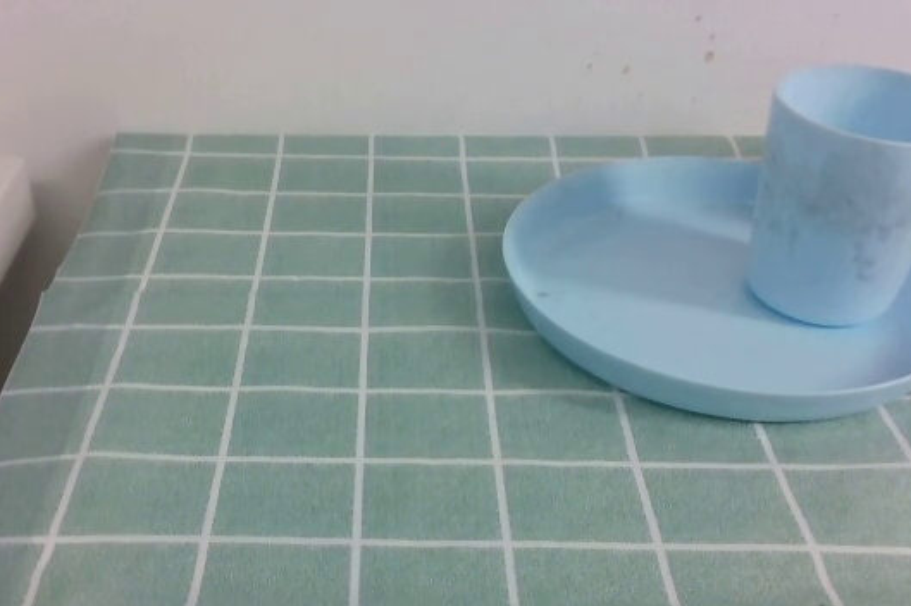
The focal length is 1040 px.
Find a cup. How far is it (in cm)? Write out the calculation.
Pixel: (853, 193)
Endpoints: (831, 324), (874, 68)
Span in the image = √((874 − 831)² + (324 − 68)²) = 260 px
Actual span ≈ 10.4 cm
Depth = focal length × actual span ÷ span in the image = 1040 × 10.4 ÷ 260 = 41.6 cm
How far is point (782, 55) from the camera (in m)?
0.576
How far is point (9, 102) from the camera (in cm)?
56.7
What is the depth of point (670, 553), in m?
0.333
